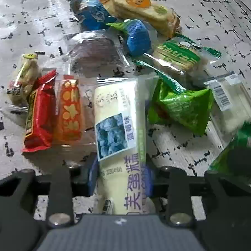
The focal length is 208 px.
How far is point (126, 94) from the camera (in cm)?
15.2
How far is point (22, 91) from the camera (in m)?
0.16
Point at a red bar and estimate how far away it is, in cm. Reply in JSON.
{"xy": [41, 112], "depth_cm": 14.8}
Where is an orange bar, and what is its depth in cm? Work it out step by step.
Pixel: (69, 110)
Edges: (68, 143), (74, 78)
Size in pixels = sqrt((74 - 68)^2 + (143 - 78)^2) = 65 px
Actual size: about 5.2 cm
Distance = focal length * actual size / size in pixels = 208 * 5.2 / 65 = 16.6 cm
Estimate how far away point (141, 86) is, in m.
0.16
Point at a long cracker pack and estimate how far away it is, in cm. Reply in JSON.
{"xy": [142, 7], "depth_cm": 22.7}
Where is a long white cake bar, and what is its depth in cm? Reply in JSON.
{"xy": [120, 124], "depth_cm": 14.4}
